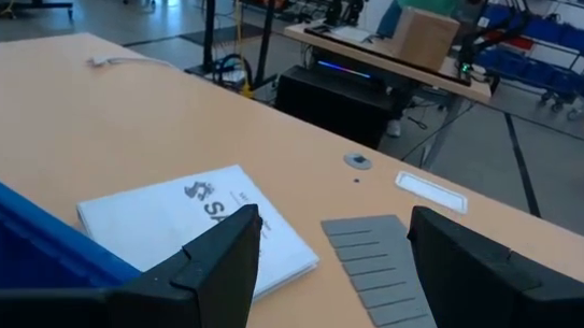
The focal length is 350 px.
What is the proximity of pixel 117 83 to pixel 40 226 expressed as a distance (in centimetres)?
85.4

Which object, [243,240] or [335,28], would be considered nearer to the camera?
[243,240]

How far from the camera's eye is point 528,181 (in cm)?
273.2

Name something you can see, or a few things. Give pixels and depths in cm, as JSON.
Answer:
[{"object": "white paper sheet", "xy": [188, 226], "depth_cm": 57.1}]

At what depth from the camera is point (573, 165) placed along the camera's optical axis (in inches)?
126.73

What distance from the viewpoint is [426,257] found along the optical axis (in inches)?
3.57

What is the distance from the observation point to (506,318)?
6.2 centimetres

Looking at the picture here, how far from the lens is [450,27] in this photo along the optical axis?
1.91 meters

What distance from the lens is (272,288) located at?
534 millimetres

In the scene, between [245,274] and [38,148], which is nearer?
[245,274]

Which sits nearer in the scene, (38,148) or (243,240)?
(243,240)

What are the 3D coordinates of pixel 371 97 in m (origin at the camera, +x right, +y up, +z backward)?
(0.422, 0.352, -1.844)

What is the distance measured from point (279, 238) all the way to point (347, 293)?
0.475 feet

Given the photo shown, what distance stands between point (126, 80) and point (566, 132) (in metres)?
4.75

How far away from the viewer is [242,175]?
71.3cm

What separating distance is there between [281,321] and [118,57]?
3.530 feet

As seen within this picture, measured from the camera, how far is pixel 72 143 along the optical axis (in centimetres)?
74.0

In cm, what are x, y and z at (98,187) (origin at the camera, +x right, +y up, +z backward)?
(-35.5, -4.3, -64.5)
